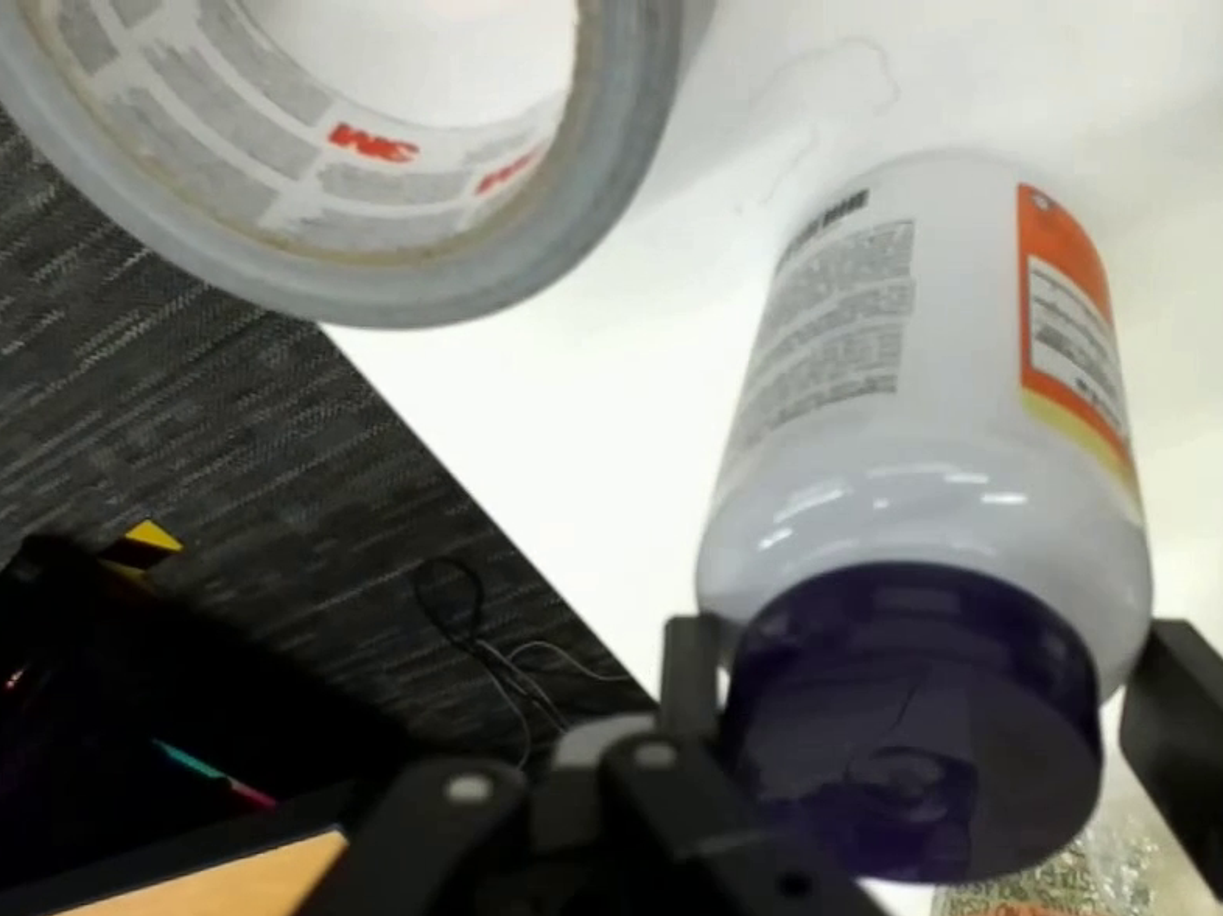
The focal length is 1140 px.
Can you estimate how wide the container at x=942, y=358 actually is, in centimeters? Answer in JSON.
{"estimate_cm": 5.8}

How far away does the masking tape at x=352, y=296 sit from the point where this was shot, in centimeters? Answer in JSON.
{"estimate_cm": 18.3}

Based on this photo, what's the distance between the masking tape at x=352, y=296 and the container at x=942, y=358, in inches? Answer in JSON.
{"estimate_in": 3.7}

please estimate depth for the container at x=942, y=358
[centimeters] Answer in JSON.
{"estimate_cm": 15.2}

